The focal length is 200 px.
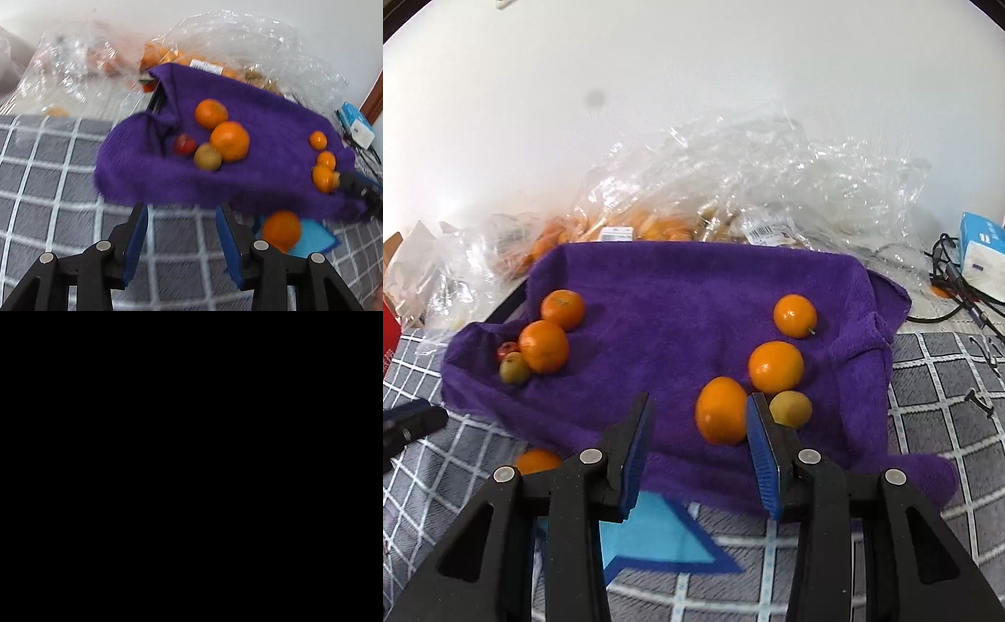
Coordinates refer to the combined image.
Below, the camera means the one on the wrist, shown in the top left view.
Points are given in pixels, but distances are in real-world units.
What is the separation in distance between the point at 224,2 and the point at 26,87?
1.277 feet

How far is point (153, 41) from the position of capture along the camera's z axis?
324mm

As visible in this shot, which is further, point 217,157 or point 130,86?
point 130,86

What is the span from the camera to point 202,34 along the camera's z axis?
0.318 meters

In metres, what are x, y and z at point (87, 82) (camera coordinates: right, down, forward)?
(-0.132, -0.094, 0.214)

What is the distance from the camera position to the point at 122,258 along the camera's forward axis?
0.067 m

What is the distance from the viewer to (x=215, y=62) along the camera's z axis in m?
0.331

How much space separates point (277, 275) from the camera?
55 mm

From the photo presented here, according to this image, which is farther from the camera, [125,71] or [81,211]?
[125,71]

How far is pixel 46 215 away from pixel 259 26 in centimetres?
40.1

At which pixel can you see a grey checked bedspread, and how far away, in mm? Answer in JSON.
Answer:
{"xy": [25, 192], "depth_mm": 131}

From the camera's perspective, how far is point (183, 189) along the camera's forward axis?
159 mm

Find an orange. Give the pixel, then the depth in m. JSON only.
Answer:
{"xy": [230, 141], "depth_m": 0.193}

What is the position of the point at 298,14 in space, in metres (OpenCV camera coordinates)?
(0.254, -0.330, 0.322)

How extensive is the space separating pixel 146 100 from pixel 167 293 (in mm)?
186

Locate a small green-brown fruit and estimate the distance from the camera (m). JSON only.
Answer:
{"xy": [207, 157], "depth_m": 0.184}

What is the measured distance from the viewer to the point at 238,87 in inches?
11.88

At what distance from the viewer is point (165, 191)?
158mm

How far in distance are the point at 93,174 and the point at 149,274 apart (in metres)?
0.102

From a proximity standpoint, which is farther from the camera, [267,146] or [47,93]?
[267,146]
